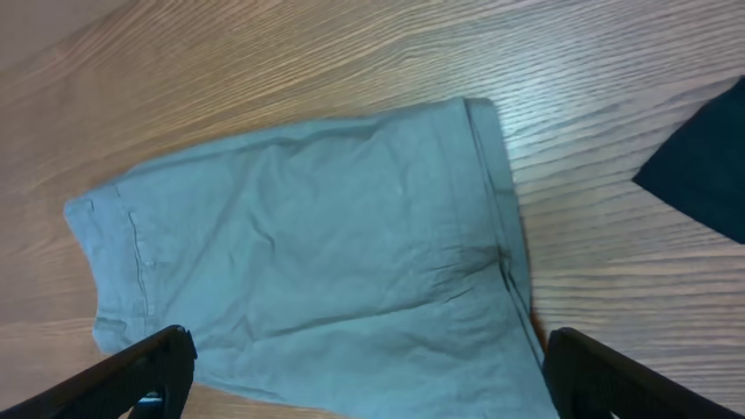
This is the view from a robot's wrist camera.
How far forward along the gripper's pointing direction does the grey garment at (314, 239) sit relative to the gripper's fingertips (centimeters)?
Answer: 25.2
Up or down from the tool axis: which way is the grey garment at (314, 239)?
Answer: down
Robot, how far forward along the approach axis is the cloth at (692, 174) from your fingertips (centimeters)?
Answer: 18.3
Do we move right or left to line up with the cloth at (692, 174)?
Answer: right
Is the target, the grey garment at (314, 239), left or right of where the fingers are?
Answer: left
